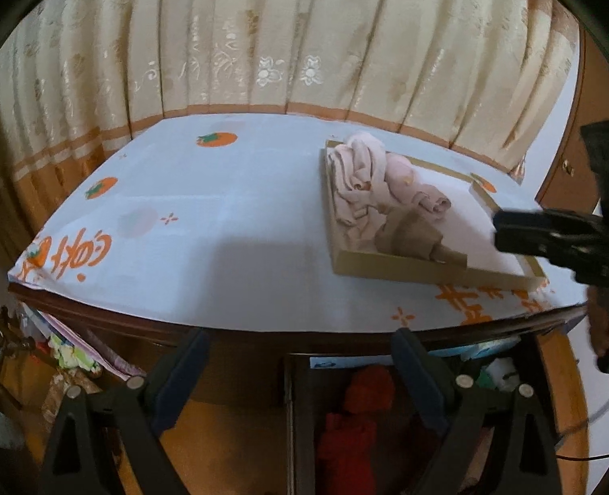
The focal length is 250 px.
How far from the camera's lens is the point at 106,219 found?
0.731 ft

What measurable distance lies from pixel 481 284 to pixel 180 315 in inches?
11.31

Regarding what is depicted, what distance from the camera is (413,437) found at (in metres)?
0.224

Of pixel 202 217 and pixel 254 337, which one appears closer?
pixel 254 337

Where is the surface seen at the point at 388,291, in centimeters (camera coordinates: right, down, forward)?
(7.2, 3.7, 20.0)

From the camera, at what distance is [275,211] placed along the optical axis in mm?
260

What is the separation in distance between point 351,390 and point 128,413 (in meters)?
0.255

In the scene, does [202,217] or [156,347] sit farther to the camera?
[202,217]

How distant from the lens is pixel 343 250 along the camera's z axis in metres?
0.191

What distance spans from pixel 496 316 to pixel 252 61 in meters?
0.665

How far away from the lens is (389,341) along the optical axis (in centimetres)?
16.7

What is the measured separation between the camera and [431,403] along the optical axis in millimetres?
63

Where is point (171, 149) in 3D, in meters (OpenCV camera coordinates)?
(-0.234, -0.178, 0.369)

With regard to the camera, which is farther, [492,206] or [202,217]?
[492,206]

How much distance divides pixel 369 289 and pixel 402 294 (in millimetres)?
31

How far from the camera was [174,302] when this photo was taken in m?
0.165

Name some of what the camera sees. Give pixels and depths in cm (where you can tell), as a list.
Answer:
- white cloth (226, 214): 24.8 cm
- open drawer (296, 395)
- red garment (358, 423): 20.9 cm
- shallow wooden tray (403, 268): 19.9 cm

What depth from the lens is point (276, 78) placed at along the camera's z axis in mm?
500
